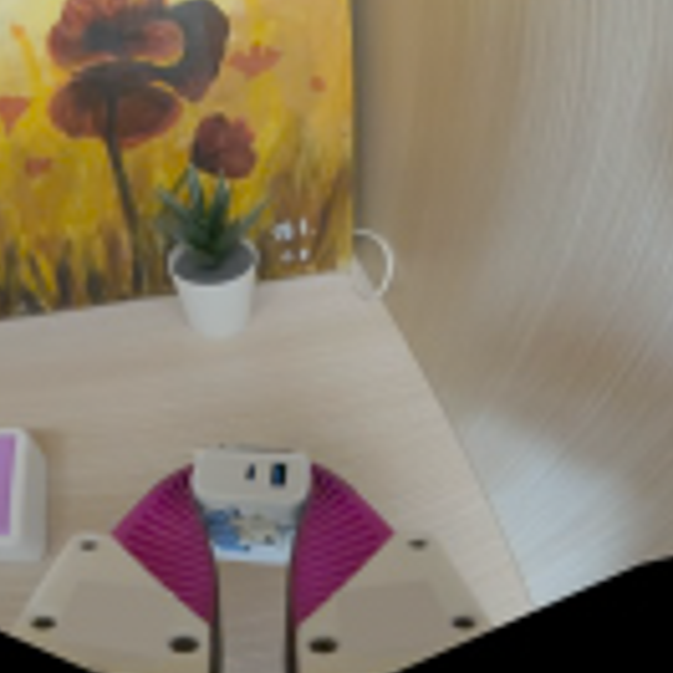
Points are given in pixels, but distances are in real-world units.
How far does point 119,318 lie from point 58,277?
57 mm

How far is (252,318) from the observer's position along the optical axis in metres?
0.322

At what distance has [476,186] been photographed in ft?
0.659

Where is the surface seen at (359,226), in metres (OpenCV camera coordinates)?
(0.020, -0.085, 0.344)

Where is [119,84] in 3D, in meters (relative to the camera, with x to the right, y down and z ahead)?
(-0.127, -0.155, 0.218)

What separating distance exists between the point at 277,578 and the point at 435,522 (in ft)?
0.300

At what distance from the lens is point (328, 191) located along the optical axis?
30.9 cm

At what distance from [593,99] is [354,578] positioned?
162 mm

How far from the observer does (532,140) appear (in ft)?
0.513

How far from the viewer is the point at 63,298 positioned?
0.290m

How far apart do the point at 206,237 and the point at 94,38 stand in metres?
0.149

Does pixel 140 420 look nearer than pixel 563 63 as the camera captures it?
No

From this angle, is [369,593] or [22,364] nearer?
[369,593]

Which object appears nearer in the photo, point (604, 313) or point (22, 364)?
point (604, 313)

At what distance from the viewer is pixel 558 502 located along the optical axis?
180mm

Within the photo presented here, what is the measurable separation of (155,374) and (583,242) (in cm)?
25.8

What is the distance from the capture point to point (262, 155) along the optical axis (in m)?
0.278

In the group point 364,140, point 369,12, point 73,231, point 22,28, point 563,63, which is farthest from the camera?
point 364,140

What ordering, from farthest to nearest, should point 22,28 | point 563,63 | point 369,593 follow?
point 22,28, point 563,63, point 369,593

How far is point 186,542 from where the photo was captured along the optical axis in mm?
100

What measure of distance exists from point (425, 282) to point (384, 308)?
0.072 metres

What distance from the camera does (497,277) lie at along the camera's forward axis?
20.5 cm

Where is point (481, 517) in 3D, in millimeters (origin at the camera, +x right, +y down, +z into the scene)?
(89, 106, 237)
